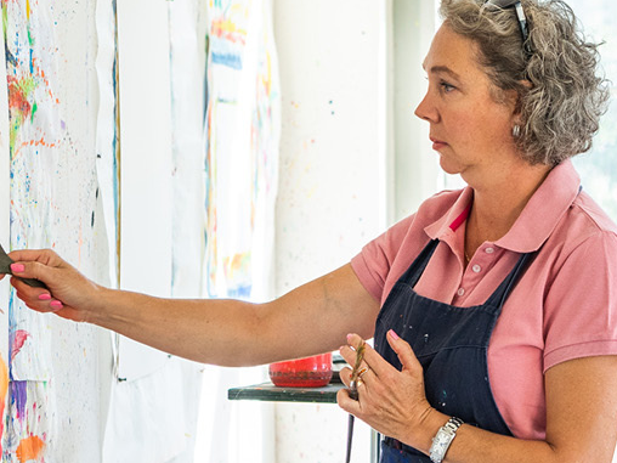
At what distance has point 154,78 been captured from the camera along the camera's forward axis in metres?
2.10

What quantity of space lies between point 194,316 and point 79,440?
33cm

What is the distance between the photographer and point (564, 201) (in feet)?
4.98

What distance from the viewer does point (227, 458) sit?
2.78m

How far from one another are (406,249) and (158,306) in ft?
1.27

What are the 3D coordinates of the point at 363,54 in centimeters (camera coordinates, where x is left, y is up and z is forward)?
(-16, 52, 322)

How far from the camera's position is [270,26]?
3175mm

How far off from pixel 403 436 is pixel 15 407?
0.55 m

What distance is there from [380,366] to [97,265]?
0.66 meters

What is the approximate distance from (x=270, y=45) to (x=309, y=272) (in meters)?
0.68

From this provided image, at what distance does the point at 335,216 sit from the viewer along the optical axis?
3.26 m

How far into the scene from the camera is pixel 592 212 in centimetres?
150

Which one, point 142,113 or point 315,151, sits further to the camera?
point 315,151

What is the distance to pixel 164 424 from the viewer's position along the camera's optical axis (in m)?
2.23

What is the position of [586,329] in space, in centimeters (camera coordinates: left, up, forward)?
(-36, -13, 139)

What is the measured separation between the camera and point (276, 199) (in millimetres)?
3296

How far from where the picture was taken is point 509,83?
4.98 ft

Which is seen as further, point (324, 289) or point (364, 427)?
point (364, 427)

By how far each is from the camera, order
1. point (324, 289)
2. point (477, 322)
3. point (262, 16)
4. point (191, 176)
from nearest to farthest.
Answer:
point (477, 322) < point (324, 289) < point (191, 176) < point (262, 16)

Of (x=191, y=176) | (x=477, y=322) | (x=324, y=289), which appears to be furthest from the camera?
(x=191, y=176)

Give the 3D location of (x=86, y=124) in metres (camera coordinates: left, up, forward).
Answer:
(0.37, 0.18, 1.82)

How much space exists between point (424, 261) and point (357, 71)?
5.46ft

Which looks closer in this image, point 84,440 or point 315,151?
point 84,440
